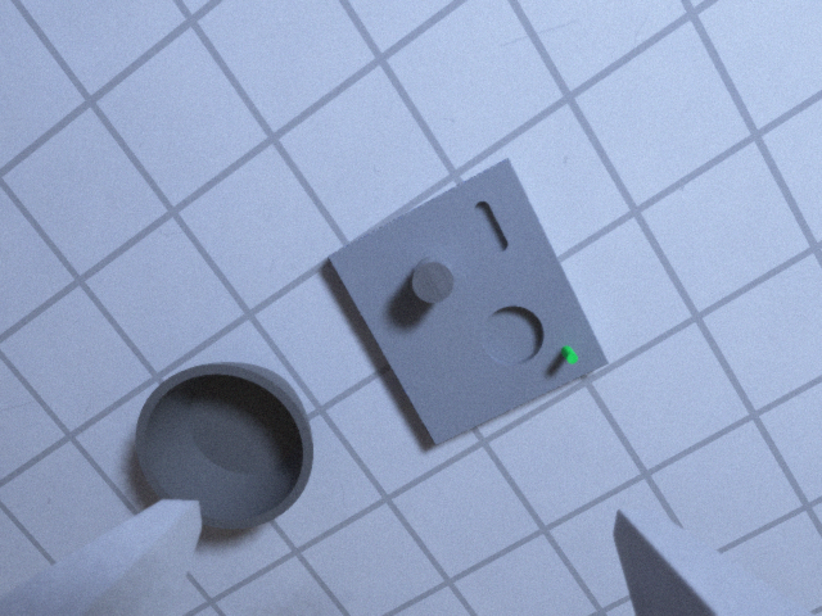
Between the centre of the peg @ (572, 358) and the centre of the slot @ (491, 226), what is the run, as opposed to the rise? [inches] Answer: 2.3
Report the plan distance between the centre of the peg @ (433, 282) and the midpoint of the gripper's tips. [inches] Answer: 0.9
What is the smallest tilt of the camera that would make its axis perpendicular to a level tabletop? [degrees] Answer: 13
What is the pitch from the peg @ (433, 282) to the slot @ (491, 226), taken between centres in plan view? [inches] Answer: 1.2
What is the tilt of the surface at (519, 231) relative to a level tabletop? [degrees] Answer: 0
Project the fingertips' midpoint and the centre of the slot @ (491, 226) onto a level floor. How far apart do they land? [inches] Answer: 2.0
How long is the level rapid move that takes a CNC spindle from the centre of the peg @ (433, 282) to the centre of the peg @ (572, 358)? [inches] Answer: 2.5
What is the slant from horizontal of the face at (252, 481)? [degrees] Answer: 69
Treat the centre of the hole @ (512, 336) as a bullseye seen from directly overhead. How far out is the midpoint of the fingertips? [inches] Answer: 1.5
